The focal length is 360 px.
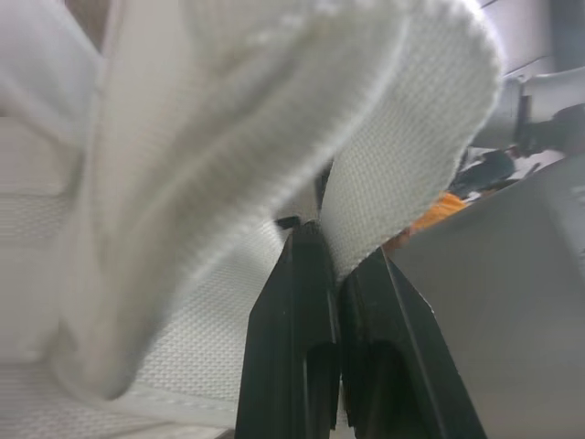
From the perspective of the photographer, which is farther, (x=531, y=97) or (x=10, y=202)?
(x=531, y=97)

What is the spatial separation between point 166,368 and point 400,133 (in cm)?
7.6

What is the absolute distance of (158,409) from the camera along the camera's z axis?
8.6cm

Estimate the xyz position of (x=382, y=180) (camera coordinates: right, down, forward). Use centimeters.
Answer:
(1.6, -0.6, 6.5)

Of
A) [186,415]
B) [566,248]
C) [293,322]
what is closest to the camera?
[293,322]

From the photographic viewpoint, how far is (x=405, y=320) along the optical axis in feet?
0.20

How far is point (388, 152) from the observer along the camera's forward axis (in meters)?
0.06

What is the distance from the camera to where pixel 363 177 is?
0.07 metres

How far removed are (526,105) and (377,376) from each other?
0.37 m

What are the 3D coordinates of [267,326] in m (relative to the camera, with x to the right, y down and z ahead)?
(-0.005, 0.019, 0.063)

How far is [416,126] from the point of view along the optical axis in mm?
62

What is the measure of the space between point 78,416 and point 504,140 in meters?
0.40

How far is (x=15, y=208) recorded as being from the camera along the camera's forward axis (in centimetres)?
9.5

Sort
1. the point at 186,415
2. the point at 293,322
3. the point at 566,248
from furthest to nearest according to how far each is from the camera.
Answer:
the point at 566,248 > the point at 186,415 > the point at 293,322

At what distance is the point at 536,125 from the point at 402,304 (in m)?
0.36

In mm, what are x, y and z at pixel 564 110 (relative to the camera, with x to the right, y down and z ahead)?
(243, -96, 324)

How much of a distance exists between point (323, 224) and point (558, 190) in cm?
30.5

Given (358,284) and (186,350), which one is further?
(186,350)

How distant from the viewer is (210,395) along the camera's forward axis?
9.1 centimetres

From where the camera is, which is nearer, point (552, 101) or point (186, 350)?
point (186, 350)

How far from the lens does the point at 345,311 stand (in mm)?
66

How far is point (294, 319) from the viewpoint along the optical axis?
6.1 cm
